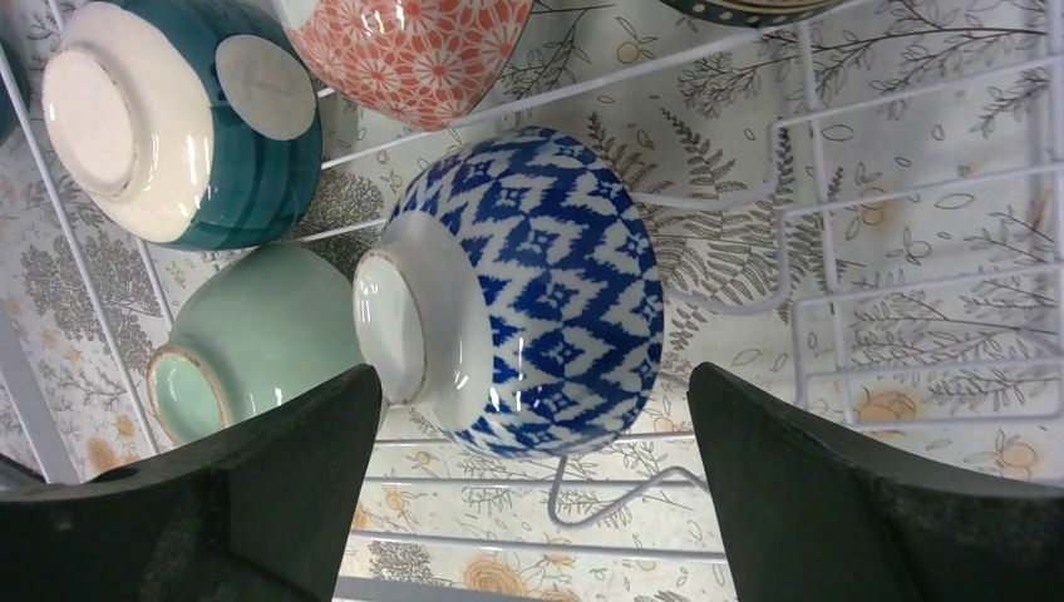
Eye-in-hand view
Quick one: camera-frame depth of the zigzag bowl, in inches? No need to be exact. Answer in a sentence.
The distance between the lens and the zigzag bowl is 6 inches.
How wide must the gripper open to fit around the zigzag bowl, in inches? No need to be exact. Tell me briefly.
The true width of the zigzag bowl is 4 inches.
